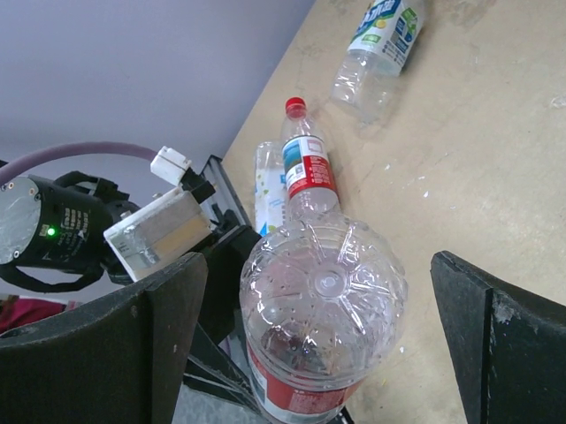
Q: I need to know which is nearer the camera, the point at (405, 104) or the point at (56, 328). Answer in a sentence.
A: Of the point at (56, 328) and the point at (405, 104), the one nearer the lens is the point at (56, 328).
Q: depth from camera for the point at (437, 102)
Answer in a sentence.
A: Relative to the camera, the point at (437, 102) sits at a depth of 16.7 inches.
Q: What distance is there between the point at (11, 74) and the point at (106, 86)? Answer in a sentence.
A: distance from the point at (11, 74) to the point at (106, 86) is roughly 5.3 inches
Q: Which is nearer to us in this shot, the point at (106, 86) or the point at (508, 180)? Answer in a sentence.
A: For the point at (106, 86) versus the point at (508, 180), closer to the camera is the point at (508, 180).
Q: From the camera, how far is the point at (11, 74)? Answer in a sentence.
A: The range from the camera to the point at (11, 74) is 25.9 inches.
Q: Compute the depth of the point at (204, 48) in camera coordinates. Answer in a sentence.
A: The point at (204, 48) lies at roughly 28.8 inches from the camera.
